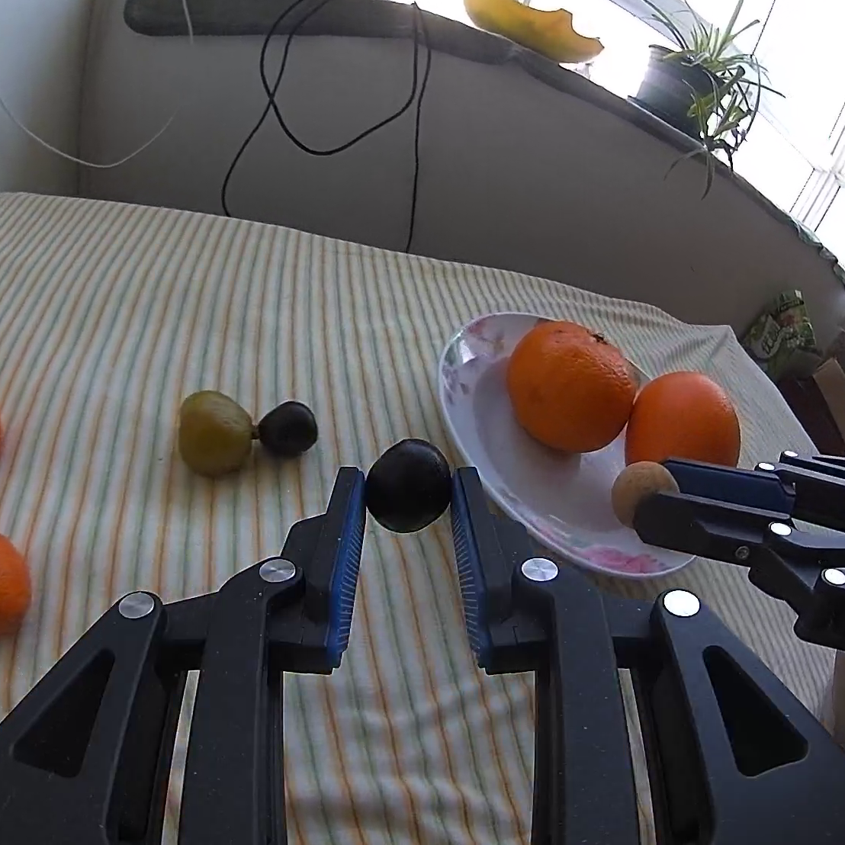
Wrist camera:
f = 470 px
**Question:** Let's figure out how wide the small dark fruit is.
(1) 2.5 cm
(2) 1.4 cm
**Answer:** 1

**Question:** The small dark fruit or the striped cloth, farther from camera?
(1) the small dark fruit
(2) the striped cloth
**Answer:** 2

